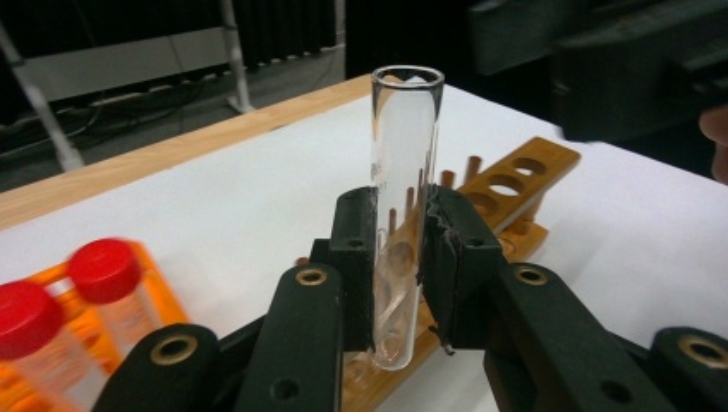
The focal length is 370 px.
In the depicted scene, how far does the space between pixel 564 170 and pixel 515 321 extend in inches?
8.48

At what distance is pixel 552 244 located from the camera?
310 mm

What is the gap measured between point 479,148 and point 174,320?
0.355 m

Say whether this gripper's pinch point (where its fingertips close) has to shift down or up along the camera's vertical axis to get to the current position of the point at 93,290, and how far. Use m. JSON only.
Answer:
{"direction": "down", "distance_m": 0.020}

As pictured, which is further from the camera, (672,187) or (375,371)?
(672,187)

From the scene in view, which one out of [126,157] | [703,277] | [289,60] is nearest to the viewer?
[703,277]

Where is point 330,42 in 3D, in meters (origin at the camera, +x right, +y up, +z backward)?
(-0.218, 1.116, -2.525)

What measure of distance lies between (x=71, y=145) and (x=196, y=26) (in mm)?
826

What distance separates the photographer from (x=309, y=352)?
5.4 cm

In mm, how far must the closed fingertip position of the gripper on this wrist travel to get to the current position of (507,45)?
84

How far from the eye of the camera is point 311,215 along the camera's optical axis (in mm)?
326

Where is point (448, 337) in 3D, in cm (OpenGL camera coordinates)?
(1.9, -2.9, -8.3)

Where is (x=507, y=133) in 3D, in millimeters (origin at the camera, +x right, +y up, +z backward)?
(180, 91, -461)

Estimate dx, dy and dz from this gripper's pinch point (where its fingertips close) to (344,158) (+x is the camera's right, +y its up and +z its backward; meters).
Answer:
(-0.030, 0.057, -0.287)

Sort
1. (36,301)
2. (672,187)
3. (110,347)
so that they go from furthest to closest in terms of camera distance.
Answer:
(672,187) → (110,347) → (36,301)

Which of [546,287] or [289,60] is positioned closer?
[546,287]

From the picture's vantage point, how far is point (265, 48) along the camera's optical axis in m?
2.210

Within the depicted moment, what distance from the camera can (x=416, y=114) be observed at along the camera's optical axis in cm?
6.9

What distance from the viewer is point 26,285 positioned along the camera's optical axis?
10.7 centimetres

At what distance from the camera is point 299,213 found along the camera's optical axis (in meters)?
0.329

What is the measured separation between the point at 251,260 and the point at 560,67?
0.250 meters

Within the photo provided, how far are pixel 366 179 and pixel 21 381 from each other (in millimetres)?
280

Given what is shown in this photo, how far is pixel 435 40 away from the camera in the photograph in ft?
4.029

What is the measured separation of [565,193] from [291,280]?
367 mm

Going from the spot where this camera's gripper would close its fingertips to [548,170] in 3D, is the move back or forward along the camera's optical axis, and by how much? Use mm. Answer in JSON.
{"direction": "forward", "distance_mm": 126}

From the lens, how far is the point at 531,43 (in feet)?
0.456

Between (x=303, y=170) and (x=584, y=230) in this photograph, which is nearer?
(x=584, y=230)
